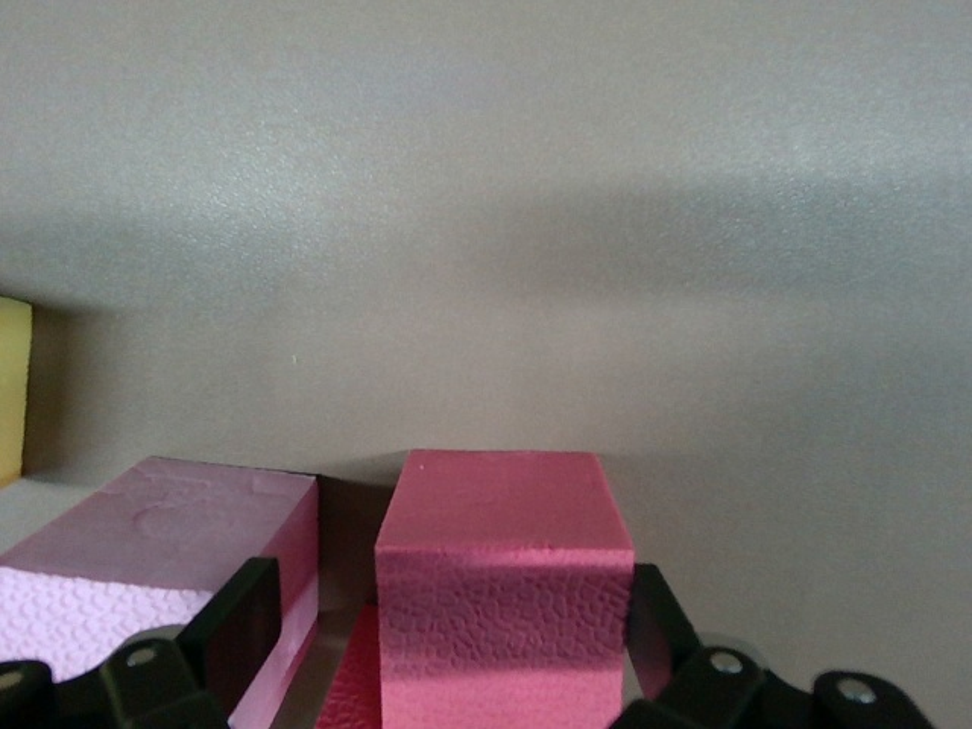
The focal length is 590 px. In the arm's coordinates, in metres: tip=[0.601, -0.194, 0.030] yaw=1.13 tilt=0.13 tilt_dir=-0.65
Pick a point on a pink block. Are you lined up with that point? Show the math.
Pink block: at (504, 585)
Spot straight below the gripper: (453, 593)
Offset right in the image ~ 0.014 m
Offset up in the image ~ 0.017 m
Image right, in the arm's axes = (cos(yaw), sin(yaw)) = (cos(1.13), sin(1.13)) = (0.427, 0.904)
Image up, in the arm's axes = (-sin(yaw), cos(yaw)) = (-0.904, 0.427)
Move = offset right * image right + offset up * image up = 0.014 * (0.427, 0.904) + 0.017 * (-0.904, 0.427) = (-0.009, 0.020) m
Target = tip + move = (0.601, -0.194) + (-0.009, 0.020) = (0.592, -0.174) m
Length of the move = sqrt((-0.009)**2 + 0.020**2) = 0.022 m
Lined up (within 0.02 m)? 0.022 >= 0.02, so no
